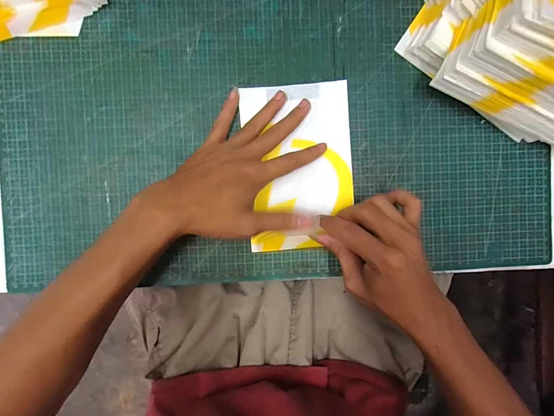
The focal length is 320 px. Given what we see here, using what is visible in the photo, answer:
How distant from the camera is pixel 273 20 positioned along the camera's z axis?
1.096ft

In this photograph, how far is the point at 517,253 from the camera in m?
0.36

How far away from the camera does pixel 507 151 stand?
0.36m

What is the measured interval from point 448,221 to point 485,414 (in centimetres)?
18.3

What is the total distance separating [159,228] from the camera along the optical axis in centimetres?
25.5

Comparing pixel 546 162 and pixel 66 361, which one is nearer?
pixel 66 361

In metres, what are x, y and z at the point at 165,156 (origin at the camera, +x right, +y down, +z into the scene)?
(-0.117, -0.054, 0.331)

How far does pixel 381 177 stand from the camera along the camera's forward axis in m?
0.34

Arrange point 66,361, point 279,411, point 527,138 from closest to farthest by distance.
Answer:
point 66,361, point 279,411, point 527,138

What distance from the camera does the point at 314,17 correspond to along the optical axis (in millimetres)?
336

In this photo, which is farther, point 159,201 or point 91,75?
point 91,75

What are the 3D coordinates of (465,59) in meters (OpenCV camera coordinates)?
(0.168, -0.132, 0.283)

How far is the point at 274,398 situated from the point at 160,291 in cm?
20.6

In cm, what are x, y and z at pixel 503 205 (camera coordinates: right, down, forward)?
(25.4, -0.3, 35.6)

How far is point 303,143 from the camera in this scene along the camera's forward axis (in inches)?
13.28

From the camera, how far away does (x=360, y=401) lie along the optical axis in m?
0.38

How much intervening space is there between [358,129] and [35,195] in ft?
1.13

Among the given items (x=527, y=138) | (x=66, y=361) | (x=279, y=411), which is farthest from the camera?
(x=527, y=138)

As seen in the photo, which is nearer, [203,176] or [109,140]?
[203,176]

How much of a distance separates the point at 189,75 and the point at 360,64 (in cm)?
18.2

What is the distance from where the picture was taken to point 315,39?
337 millimetres

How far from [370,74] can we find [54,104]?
1.084 feet

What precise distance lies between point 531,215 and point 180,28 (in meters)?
0.44
